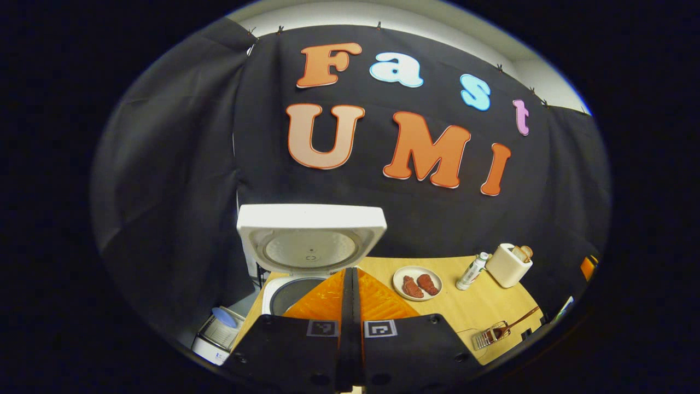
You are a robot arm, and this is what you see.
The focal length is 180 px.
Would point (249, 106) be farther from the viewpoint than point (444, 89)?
Yes
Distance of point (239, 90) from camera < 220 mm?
No
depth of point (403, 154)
Somewhere near 636 mm.
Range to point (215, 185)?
It's roughly 603 mm from the lens.
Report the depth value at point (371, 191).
Roughly 704 mm.
